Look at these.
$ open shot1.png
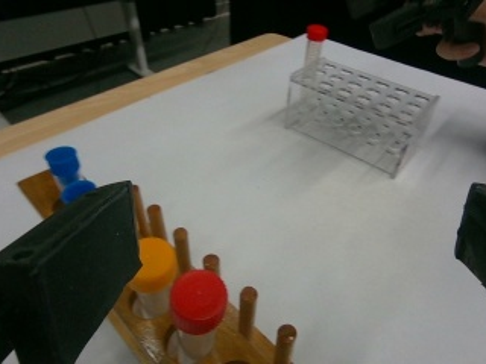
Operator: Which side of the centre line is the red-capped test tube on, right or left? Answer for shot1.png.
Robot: right
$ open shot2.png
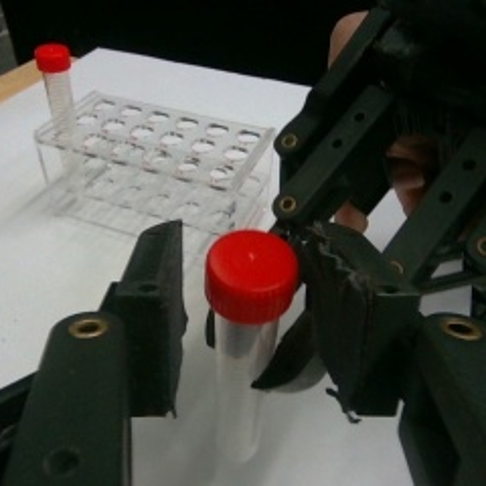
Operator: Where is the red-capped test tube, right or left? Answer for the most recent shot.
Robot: left
